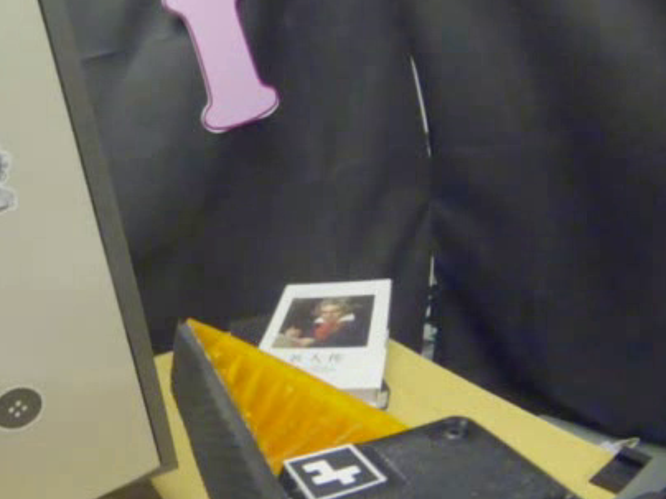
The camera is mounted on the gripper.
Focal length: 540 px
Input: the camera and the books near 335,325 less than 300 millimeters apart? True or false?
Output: False
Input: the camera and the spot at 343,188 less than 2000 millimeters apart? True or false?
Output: True
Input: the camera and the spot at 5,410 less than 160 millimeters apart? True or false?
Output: False
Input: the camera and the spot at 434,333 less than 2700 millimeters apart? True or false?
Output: True
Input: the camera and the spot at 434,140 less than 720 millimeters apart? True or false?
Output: False
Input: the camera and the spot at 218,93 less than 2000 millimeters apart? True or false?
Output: True
